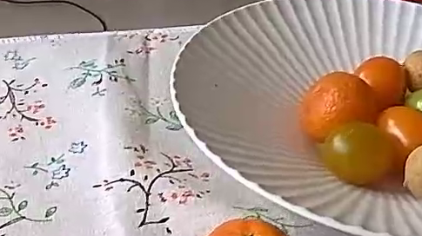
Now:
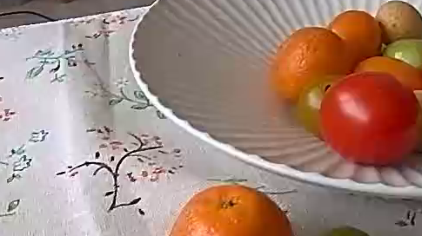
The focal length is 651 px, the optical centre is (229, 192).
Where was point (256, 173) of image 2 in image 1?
[276, 209]
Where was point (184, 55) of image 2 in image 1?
[221, 86]
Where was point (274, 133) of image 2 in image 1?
[297, 170]
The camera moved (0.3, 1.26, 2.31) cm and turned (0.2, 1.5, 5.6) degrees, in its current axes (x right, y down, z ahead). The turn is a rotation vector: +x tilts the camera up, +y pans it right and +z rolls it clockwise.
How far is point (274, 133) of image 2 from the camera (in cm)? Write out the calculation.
In image 1: (297, 170)
Lens distortion: small
Without the rotation = (297, 170) rotated by (-0.2, -1.5, -5.6) degrees = (277, 167)
Shift in y = 167 - 133 = 34 px
Pixels from centre = 167 - 192 = -25 px
Depth = (focal length × move down - pixels from centre × move ahead) / shift = (651 × 1.26 - (-25) × 2.31) / 34 = (820.26 - (-57.75)) / 34 = 878.01 / 34 = 25.8 cm
